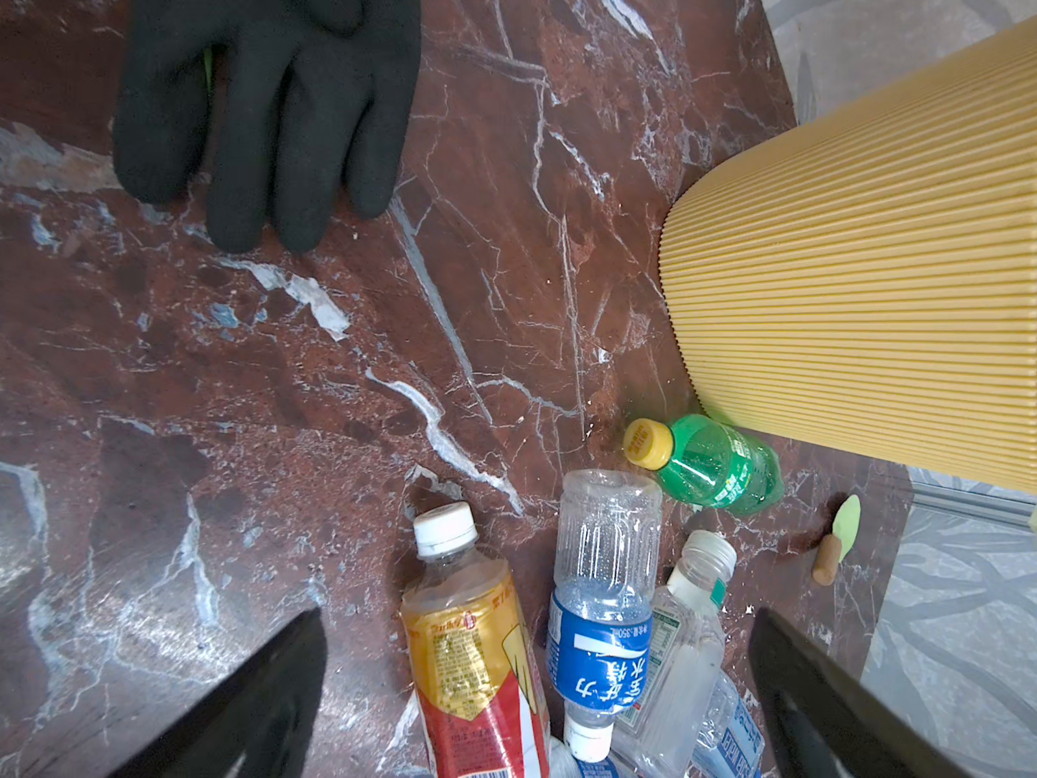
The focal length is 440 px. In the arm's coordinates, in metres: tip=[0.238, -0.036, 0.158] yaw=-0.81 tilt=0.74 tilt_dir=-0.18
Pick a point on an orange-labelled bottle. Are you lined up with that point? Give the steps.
Orange-labelled bottle: at (475, 667)
Where the gripper would land if lowered straight down: (347, 483)
Error right in the picture: about 0.041 m
Error up in the picture: about -0.075 m
Picture right, in the arm's axes = (cos(yaw), sin(yaw)) = (cos(-0.81), sin(-0.81)) = (0.689, -0.724)
Picture up, in the arm's axes = (-sin(yaw), cos(yaw)) = (0.724, 0.689)
Move = error right * picture right + error up * picture up = 0.041 * (0.689, -0.724) + (-0.075) * (0.724, 0.689) = (-0.026, -0.081) m
Goal = tip + move = (0.238, -0.036) + (-0.026, -0.081) = (0.212, -0.117) m
Length of the move = sqrt((-0.026)^2 + (-0.081)^2) = 0.085 m
Lined up (within 0.02 m)? 0.085 >= 0.02, so no
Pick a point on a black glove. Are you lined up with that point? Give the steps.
Black glove: at (280, 113)
Where the gripper would land if lowered straight down: (347, 483)
Error right in the picture: about -0.026 m
Error up in the picture: about 0.151 m
Picture right, in the arm's axes = (cos(yaw), sin(yaw)) = (cos(-0.81), sin(-0.81)) = (0.689, -0.724)
Picture up, in the arm's axes = (-sin(yaw), cos(yaw)) = (0.724, 0.689)
Move = error right * picture right + error up * picture up = -0.026 * (0.689, -0.724) + 0.151 * (0.724, 0.689) = (0.091, 0.123) m
Goal = tip + move = (0.238, -0.036) + (0.091, 0.123) = (0.329, 0.087) m
Length of the move = sqrt(0.091^2 + 0.123^2) = 0.153 m
Lined up (within 0.02 m)? 0.153 >= 0.02, so no
